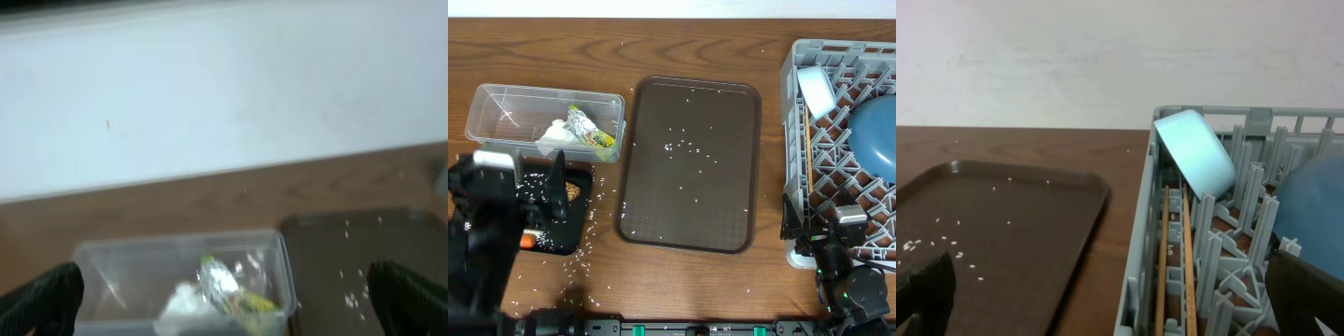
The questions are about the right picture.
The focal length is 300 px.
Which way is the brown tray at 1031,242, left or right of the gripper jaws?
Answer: left
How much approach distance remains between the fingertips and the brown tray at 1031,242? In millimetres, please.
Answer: 208
